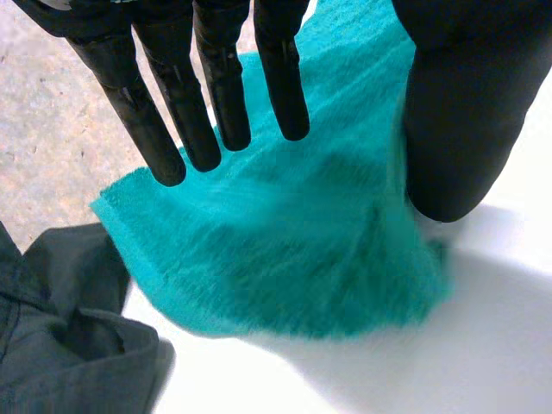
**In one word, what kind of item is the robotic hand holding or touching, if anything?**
Cloth

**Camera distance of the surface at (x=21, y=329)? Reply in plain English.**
14.8 cm or so.

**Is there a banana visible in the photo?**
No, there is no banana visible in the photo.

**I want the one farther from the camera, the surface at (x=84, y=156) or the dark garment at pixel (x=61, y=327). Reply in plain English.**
The surface at (x=84, y=156) lies farther out.

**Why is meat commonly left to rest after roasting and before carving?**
Resting allows the juices to redistribute, so that less moisture is lost when the meat is carved.

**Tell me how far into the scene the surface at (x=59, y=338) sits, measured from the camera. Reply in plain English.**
About 15.5 cm from the camera.

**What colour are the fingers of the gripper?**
Black

